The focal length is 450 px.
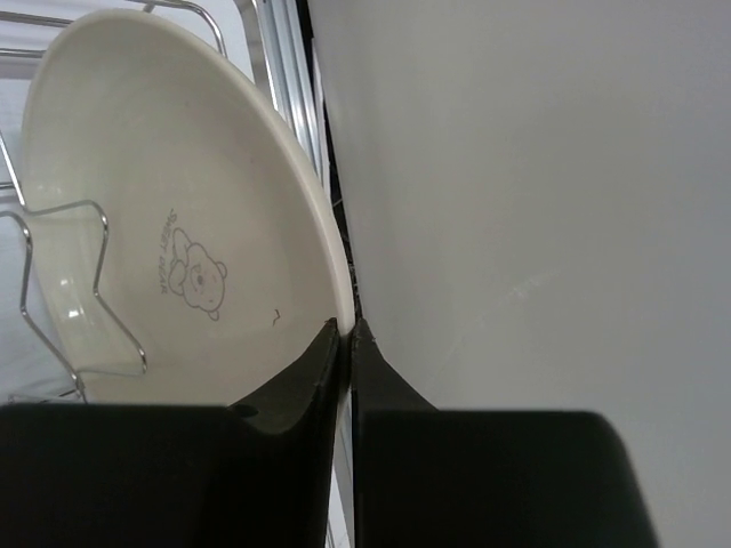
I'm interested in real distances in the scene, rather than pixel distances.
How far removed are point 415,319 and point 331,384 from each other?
345 mm

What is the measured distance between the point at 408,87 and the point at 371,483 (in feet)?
1.246

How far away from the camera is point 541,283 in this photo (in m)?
0.330

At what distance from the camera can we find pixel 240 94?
0.448ft

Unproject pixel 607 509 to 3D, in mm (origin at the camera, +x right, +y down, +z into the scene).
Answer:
(16, 15, 29)

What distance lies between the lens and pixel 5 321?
232 mm

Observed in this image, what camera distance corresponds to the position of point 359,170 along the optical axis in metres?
0.432

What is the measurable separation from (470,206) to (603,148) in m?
0.105

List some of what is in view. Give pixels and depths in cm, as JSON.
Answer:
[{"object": "cream plate", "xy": [173, 218], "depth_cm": 18.2}]

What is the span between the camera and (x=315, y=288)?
6.13 inches

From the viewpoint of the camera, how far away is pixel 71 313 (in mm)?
217

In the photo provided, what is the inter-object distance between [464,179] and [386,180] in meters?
0.083

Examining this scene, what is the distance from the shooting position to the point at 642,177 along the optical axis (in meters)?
0.267

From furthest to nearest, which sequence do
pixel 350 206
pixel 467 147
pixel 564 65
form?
pixel 350 206, pixel 467 147, pixel 564 65

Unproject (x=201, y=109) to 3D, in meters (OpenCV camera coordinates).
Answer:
(-0.057, -0.060, 0.154)

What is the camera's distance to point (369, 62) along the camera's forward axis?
1.275 feet

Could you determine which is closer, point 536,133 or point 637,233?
point 637,233

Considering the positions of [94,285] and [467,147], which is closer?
[94,285]
